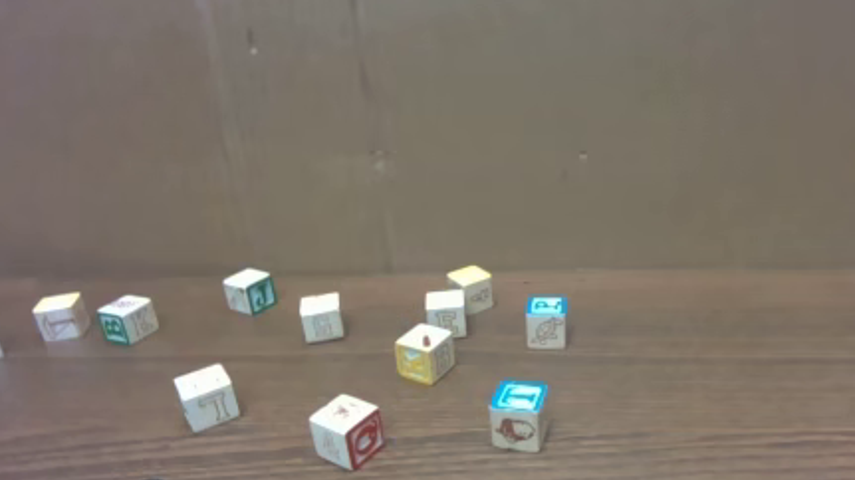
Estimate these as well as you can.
| the bee cube at 516,417 grasp width | 3.3cm |
| the wooden cube at 346,425 width, estimated | 4.5cm |
| the bee cube at 516,417 or the green-faced cube at 248,286 farther away | the green-faced cube |
| camera range to the wooden cube at 346,425 | 37.7cm |
